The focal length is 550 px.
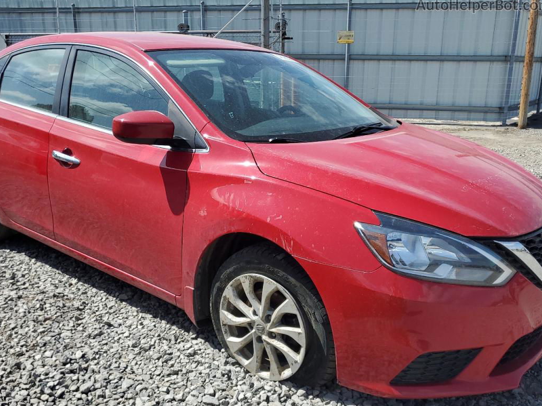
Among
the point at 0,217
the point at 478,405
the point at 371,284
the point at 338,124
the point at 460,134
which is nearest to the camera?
the point at 371,284

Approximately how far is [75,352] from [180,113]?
1.40 meters

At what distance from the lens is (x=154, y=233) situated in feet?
9.57

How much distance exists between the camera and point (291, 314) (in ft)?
8.35

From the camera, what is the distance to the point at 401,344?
2205 mm

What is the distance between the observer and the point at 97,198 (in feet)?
10.3

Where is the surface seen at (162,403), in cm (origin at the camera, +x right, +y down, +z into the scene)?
(-50, 92, 251)

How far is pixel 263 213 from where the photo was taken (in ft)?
7.95

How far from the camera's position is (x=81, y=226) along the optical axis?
10.9ft

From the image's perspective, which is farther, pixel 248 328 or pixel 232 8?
pixel 232 8

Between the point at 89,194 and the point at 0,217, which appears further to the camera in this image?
the point at 0,217

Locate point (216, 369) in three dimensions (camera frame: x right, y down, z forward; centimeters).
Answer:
(-28, 85, 280)

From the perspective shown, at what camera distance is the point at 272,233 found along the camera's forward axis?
240cm

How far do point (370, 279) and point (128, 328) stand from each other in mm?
1651

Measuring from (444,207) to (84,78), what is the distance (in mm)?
2304

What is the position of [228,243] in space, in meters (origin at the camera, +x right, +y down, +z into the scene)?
(-0.21, 0.20, 2.72)

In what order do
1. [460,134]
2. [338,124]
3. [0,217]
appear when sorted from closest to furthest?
[338,124]
[0,217]
[460,134]

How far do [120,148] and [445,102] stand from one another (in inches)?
500

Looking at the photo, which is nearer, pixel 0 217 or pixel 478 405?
pixel 478 405

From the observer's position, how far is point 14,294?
3587 mm

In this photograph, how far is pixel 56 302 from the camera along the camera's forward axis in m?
3.50

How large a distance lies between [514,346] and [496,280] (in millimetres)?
402

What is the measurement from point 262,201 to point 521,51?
13301 mm
